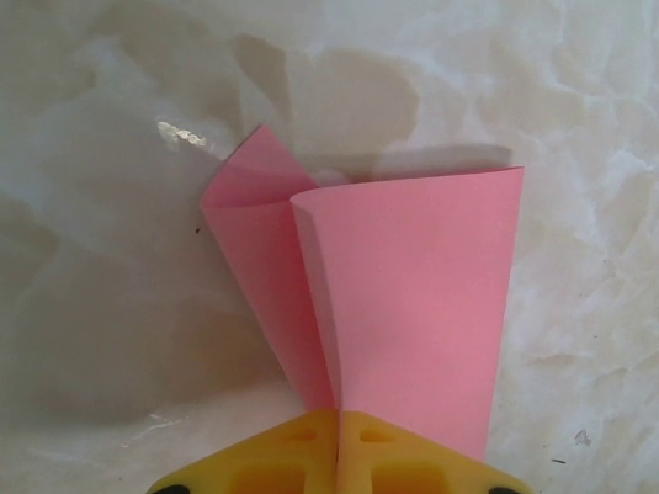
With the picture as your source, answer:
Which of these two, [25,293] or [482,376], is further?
[482,376]

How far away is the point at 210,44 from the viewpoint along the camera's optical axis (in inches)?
3.15

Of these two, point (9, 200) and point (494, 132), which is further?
point (494, 132)

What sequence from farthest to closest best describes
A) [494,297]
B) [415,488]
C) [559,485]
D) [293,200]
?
[559,485] → [494,297] → [293,200] → [415,488]

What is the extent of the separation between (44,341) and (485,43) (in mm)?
104

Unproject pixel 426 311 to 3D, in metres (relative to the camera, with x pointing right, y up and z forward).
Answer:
(0.024, -0.016, 0.117)

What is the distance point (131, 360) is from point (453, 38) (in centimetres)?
9.0

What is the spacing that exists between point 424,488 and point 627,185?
117 mm

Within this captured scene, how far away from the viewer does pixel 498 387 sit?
145mm

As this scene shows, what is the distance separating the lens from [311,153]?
9.4 cm

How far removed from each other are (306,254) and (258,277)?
0.011 meters

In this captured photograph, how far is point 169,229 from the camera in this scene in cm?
8.7

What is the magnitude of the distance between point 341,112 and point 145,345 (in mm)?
58

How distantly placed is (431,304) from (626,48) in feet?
0.274

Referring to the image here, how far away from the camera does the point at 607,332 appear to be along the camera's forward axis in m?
0.164

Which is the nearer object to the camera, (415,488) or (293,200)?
(415,488)

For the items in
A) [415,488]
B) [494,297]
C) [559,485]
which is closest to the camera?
[415,488]

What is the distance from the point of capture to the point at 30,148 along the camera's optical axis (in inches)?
2.89

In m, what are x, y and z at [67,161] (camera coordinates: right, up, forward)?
(-0.041, 0.013, 0.076)

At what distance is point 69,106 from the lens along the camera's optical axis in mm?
74

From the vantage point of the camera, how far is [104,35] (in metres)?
0.073

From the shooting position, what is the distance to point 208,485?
0.063 m

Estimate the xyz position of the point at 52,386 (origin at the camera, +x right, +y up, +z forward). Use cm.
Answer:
(-5.0, -2.5, 8.6)
